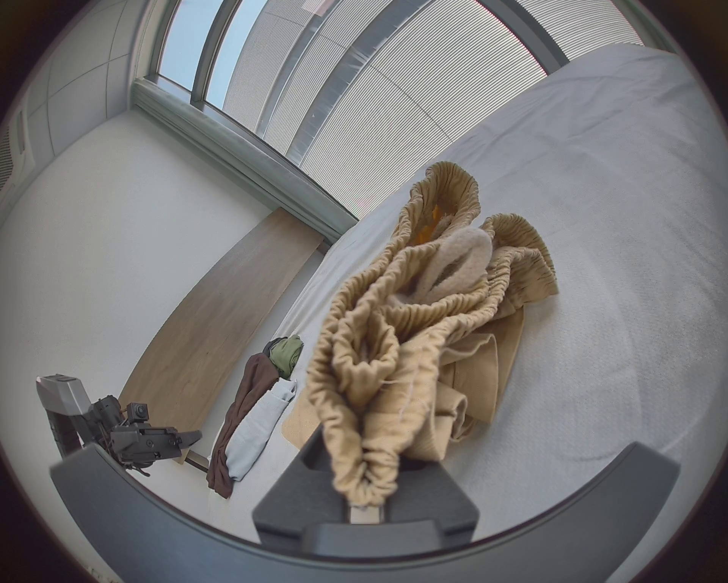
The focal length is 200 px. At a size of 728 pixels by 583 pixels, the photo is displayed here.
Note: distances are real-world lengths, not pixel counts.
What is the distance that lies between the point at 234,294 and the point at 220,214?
570 mm

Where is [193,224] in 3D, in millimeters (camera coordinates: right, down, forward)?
(-999, -398, 902)

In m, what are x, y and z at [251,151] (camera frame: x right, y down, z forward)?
(-0.670, -0.847, 0.932)

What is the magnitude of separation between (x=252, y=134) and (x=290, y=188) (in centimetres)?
53.4

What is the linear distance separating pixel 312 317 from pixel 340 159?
0.928 m

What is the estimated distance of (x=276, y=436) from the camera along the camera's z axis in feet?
0.915

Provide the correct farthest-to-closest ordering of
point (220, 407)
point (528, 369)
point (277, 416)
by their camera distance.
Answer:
1. point (220, 407)
2. point (277, 416)
3. point (528, 369)

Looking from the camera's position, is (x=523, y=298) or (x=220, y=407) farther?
(x=220, y=407)

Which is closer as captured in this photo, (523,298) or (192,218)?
(523,298)

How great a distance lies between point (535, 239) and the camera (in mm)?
89

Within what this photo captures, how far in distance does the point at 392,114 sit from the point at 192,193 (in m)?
1.272

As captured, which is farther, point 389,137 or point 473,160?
point 389,137

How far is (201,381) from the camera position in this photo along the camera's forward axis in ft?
2.195

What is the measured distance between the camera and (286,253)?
1.142 meters

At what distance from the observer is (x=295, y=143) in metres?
0.981

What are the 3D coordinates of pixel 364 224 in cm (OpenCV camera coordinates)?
(0.7, -32.4, 91.9)

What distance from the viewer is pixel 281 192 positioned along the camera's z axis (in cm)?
111.1

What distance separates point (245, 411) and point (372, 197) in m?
1.144

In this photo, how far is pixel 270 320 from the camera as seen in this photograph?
95.7 cm

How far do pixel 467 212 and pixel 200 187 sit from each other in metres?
1.578

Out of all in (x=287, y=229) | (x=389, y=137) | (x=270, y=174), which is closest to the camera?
(x=389, y=137)

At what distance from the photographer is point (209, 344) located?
0.749 m

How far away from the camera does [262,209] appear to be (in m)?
1.221
